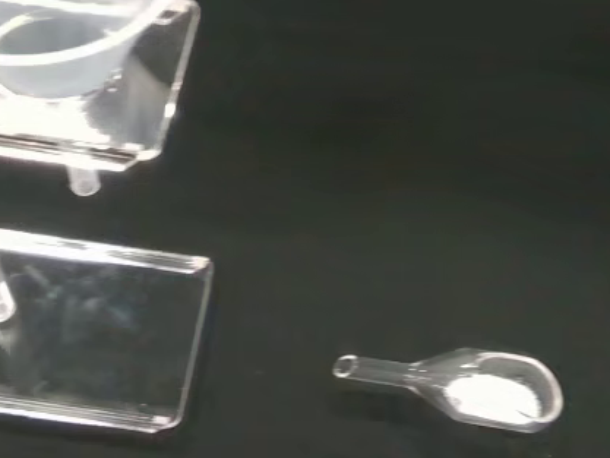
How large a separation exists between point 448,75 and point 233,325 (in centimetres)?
23.0

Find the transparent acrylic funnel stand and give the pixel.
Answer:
(138, 66)

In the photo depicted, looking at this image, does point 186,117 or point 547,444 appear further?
point 186,117

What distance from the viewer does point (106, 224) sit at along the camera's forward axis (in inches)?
18.95

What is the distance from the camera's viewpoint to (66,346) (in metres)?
0.44

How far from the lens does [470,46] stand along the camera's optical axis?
1.934 ft

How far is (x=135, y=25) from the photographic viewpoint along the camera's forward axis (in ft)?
0.84

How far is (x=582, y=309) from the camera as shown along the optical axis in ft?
1.55

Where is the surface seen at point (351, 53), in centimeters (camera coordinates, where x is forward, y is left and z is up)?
(57.7, -3.0, 11.4)

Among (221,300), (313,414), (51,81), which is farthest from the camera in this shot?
(221,300)

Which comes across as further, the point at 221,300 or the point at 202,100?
the point at 202,100

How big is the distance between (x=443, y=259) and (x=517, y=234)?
47 millimetres

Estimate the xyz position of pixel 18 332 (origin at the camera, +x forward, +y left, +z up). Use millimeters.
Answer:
(438, 140, -51)

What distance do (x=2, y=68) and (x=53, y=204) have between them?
23.9 cm

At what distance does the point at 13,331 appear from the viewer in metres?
0.44

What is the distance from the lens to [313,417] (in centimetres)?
42.5

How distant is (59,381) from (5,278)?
6.7cm

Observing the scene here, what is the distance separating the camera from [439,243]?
0.49 m
